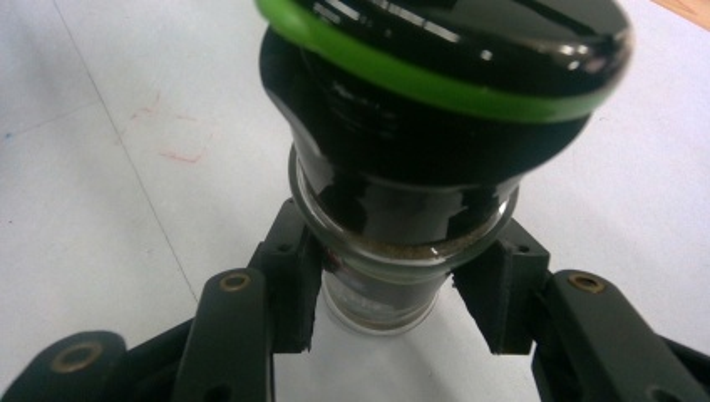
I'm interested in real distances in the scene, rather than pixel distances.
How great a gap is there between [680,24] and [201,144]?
0.270m

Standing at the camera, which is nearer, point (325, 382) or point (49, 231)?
point (325, 382)

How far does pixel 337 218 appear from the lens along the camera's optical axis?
62mm

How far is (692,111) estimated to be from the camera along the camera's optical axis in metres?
0.176

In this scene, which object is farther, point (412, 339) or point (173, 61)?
point (173, 61)

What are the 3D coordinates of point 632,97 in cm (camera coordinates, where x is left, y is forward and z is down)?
(-13.9, 18.0, -5.1)

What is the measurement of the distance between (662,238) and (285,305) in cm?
15.3

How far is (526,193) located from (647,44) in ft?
0.427

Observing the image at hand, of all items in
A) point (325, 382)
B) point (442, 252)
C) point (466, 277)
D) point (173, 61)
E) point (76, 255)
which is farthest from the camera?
point (173, 61)

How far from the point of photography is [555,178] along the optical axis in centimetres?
15.7

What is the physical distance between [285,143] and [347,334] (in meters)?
0.088

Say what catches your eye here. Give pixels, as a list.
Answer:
- small glass jar [394,168]

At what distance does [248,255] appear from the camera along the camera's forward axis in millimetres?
140

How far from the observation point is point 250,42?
0.661ft

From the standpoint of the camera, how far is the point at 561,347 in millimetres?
64

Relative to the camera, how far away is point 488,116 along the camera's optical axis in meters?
0.043

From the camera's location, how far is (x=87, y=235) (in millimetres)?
145

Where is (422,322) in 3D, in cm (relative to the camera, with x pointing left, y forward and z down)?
(-2.4, 12.8, 4.3)
